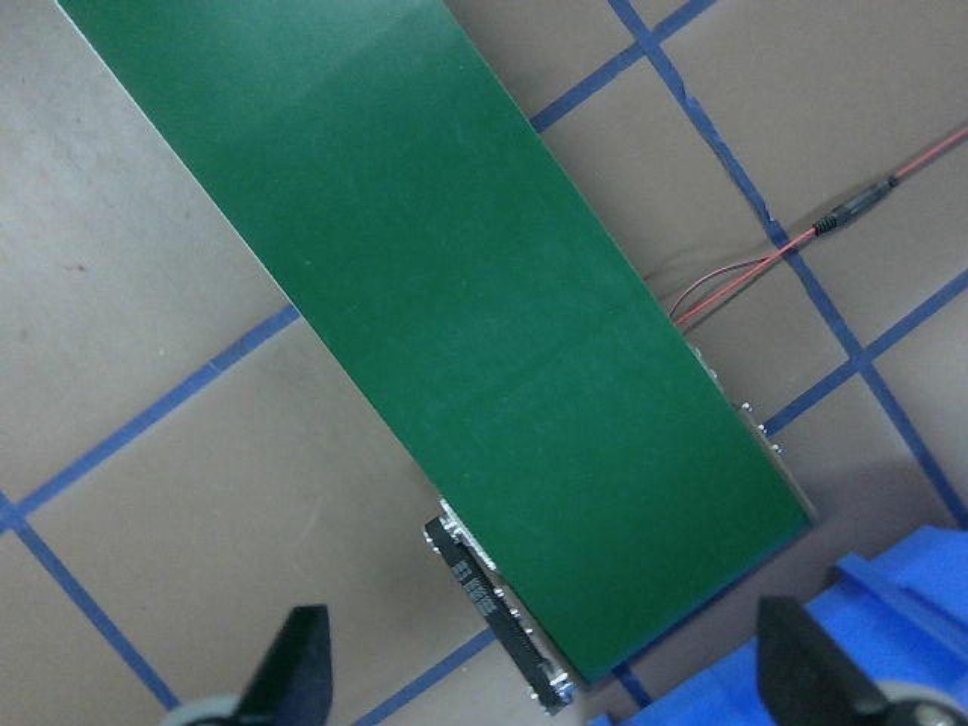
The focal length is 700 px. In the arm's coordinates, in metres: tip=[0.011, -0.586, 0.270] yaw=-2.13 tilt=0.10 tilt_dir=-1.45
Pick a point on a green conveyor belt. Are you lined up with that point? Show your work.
Green conveyor belt: pixel (348, 129)
Where the gripper would land: (481, 457)
Error right in the picture ≈ -0.061 m
Error up in the picture ≈ 0.166 m
Picture right, in the arm's axes = (cos(yaw), sin(yaw)) = (cos(-2.13), sin(-2.13)) = (-0.531, -0.848)
Picture up, in the arm's axes = (-sin(yaw), cos(yaw)) = (0.848, -0.531)
Move = error right × picture right + error up × picture up = -0.061 × (-0.531, -0.848) + 0.166 × (0.848, -0.531) = (0.173, -0.036) m
Target = tip + move = (0.011, -0.586) + (0.173, -0.036) = (0.184, -0.622) m
Length of the move = √(0.173² + (-0.036)²) = 0.177 m
Lined up (within 0.02 m)? 0.177 ≥ 0.02, so no
